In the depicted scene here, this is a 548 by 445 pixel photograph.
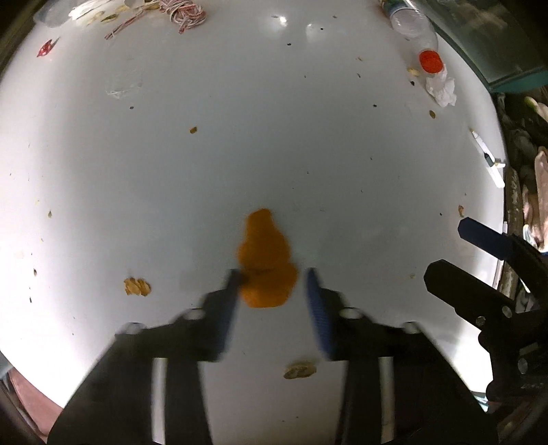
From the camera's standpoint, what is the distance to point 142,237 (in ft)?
0.37

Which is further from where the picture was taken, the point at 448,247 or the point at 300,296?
the point at 448,247

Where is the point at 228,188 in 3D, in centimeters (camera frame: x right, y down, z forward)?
(-2.7, -2.1, 12.5)

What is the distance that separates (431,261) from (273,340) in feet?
0.55

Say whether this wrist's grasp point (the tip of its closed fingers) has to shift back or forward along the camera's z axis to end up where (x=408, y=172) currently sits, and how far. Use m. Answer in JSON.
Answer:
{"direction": "forward", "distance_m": 0.026}

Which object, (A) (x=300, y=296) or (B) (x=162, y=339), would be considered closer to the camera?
(B) (x=162, y=339)

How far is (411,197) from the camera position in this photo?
0.515ft

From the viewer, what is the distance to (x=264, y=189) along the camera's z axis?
0.13m

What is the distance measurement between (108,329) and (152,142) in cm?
13.8

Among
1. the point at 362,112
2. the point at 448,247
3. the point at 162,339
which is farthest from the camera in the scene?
the point at 448,247

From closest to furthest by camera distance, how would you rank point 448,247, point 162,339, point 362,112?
point 162,339
point 362,112
point 448,247

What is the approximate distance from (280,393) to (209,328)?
0.395 ft

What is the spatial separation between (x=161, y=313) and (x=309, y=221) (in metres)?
0.12

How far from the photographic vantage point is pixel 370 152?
147 millimetres

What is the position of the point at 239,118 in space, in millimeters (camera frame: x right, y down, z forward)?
(-22, -68, 126)

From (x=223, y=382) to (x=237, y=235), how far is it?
0.12 m

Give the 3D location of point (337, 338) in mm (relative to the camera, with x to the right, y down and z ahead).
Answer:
(25, 45, 69)

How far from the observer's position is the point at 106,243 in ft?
0.35

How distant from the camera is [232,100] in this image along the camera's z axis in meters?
0.12

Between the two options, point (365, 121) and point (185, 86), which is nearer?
point (185, 86)

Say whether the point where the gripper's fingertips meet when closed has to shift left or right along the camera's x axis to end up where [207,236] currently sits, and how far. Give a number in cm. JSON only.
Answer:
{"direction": "left", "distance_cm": 3.9}

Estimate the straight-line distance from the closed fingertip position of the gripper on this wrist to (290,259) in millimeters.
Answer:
16

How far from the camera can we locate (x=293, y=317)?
133 millimetres

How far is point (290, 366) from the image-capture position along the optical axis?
0.13 metres

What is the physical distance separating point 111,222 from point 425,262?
0.26 meters

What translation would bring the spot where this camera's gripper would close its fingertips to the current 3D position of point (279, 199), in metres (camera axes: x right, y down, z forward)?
(0.005, -0.049, 0.001)

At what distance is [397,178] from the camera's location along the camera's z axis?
153 millimetres
